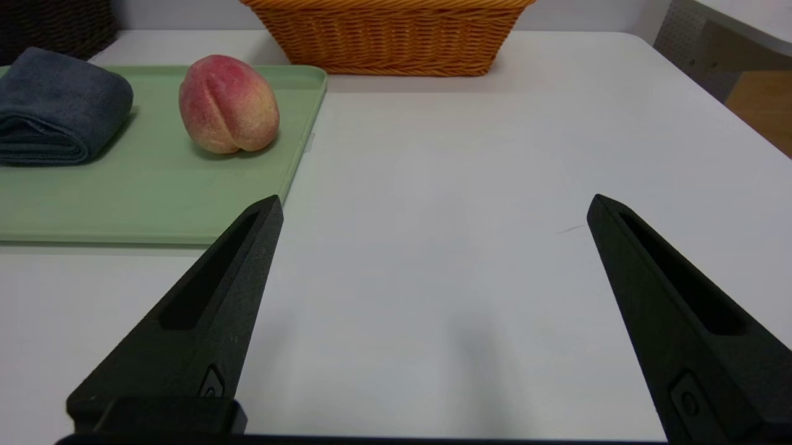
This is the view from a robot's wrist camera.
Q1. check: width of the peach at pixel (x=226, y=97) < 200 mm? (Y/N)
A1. Y.

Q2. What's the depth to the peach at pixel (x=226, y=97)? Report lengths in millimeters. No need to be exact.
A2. About 287 mm.

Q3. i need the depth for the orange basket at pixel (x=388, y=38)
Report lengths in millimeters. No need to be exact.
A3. About 414 mm.

